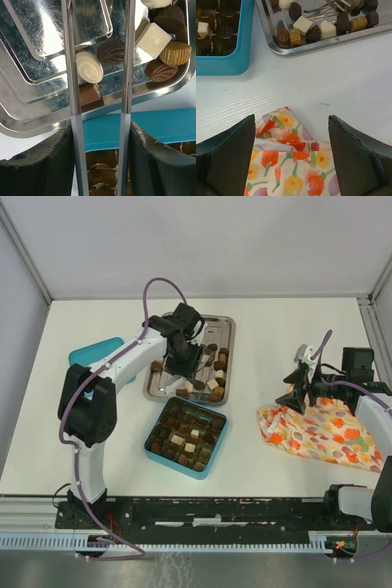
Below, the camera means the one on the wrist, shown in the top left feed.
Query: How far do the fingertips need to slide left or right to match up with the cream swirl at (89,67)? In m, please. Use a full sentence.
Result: The horizontal offset in the image from the tool tip to the cream swirl at (89,67) is 0.013 m to the left.
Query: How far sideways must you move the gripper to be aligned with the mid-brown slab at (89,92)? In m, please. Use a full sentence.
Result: I need to move sideways to line up with the mid-brown slab at (89,92), and the move is 0.014 m to the left.
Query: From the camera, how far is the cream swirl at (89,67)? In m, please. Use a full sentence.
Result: The estimated depth of the cream swirl at (89,67) from the camera is 0.189 m.
